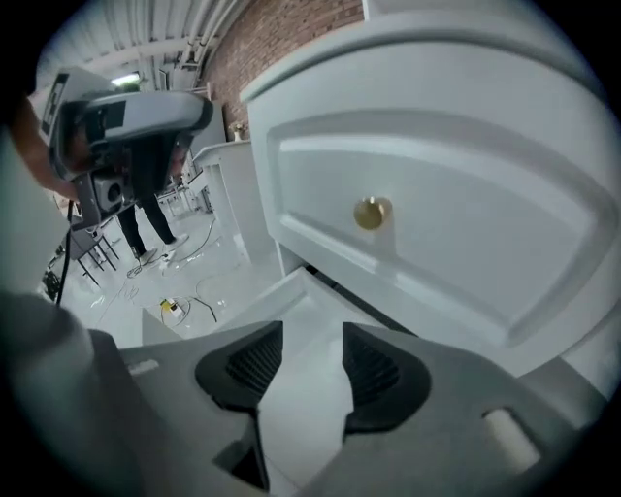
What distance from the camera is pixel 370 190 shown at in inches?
4.67

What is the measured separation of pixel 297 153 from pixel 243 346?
19.5cm

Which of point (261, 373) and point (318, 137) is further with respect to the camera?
point (318, 137)

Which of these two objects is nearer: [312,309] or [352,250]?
[352,250]

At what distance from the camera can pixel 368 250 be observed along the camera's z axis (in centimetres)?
14.4

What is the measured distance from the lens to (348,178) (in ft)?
0.423

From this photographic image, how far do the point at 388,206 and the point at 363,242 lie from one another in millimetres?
47

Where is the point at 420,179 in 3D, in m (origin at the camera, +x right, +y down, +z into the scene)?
(0.078, -0.049, 0.085)

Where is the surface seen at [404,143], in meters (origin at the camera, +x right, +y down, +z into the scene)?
(0.067, -0.075, 0.082)

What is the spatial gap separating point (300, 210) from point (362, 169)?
10.6 cm

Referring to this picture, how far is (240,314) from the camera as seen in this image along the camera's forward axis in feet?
0.884

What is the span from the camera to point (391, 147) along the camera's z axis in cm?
9.0

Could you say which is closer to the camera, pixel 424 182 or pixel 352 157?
pixel 424 182

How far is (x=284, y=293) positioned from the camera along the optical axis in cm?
33.7

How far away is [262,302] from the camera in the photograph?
11.78 inches

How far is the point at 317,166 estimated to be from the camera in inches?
5.89

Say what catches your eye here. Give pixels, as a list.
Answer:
- brass knob [373,213]

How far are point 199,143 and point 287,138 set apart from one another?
2.538m
